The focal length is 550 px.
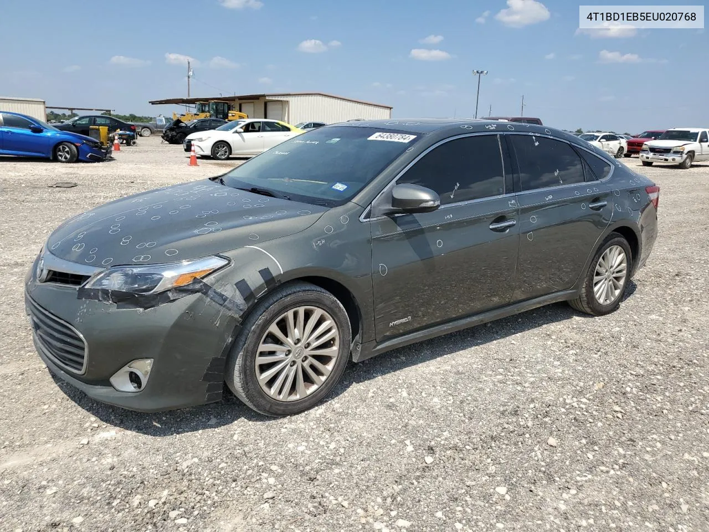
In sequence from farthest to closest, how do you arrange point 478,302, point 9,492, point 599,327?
point 599,327 → point 478,302 → point 9,492

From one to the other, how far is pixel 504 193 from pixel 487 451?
6.23 feet

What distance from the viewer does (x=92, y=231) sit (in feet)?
10.5

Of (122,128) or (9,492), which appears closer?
(9,492)

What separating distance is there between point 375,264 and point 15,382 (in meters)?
2.34

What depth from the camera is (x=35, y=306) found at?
9.87ft

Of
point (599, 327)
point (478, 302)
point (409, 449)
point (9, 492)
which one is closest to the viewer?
point (9, 492)

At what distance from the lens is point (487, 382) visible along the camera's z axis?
3.71m

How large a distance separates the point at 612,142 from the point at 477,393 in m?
30.4

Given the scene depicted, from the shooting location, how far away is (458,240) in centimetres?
368

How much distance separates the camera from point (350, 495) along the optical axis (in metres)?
2.58

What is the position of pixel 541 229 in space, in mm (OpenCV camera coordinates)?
(1424, -276, 4176)

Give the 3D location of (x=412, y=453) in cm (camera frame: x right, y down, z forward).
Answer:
(31, 99, 291)

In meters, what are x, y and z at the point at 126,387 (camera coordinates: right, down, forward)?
(-1.15, 0.61, 2.76)

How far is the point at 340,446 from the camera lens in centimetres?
295

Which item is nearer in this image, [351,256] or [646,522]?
[646,522]

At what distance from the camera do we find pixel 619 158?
30.2 meters

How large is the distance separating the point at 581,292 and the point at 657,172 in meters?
20.4

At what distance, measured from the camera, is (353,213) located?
3.28 metres

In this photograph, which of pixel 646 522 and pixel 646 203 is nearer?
pixel 646 522

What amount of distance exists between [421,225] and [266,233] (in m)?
1.04

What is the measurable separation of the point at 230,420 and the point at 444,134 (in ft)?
7.69

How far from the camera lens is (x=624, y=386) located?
148 inches
